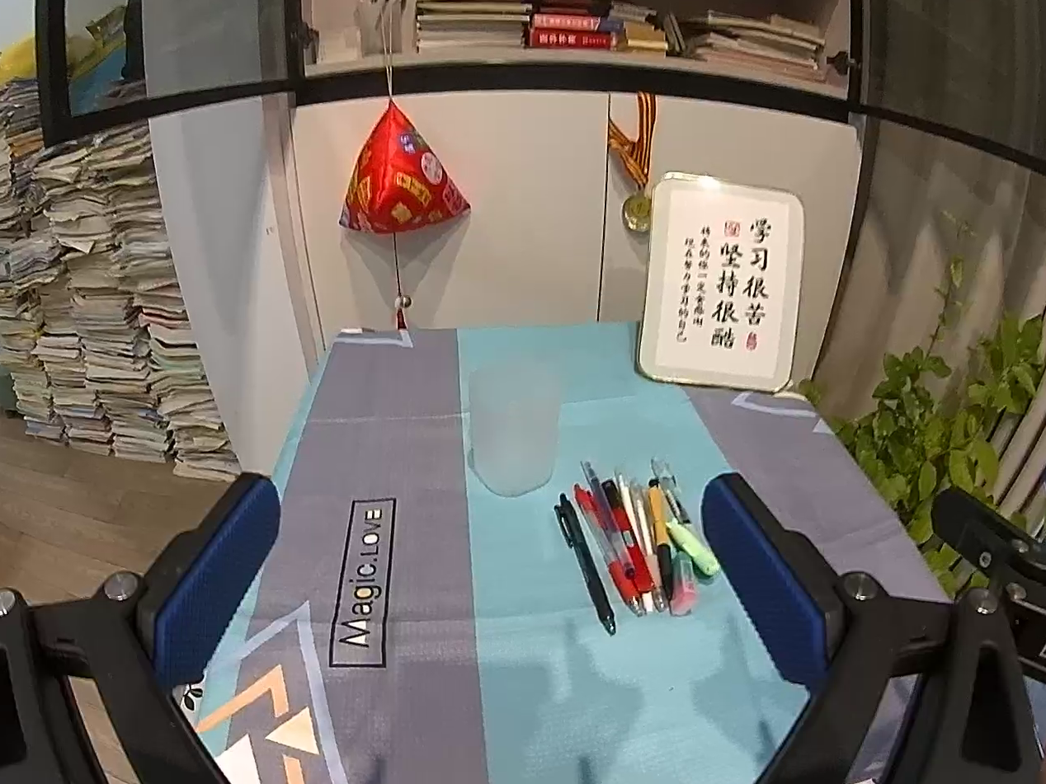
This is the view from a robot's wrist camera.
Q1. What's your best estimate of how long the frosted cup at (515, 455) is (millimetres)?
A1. 117 mm

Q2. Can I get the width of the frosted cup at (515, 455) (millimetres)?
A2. 70 mm

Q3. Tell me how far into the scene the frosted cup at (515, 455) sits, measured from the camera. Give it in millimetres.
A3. 401 mm

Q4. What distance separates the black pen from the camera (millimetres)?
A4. 386 mm

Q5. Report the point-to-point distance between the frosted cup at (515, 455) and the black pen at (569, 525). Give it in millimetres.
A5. 73 mm

